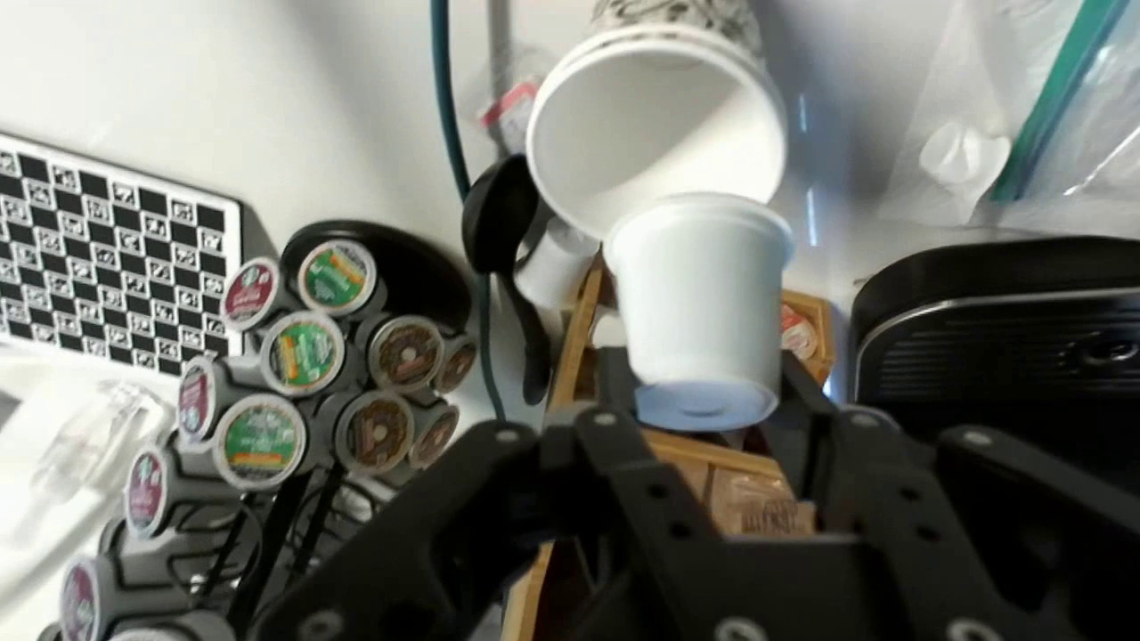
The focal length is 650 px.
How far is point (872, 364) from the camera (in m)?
0.434
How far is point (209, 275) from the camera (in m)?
0.499
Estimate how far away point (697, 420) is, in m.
0.160
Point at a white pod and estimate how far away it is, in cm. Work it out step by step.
Position in the image: (704, 289)
Edges: (697, 194), (697, 431)
Size in the image = 431 - 194 = 237 px
Real size ≈ 5.9 cm
Depth = focal length × real size / size in the image = 650 × 5.9 / 237 = 16.2 cm
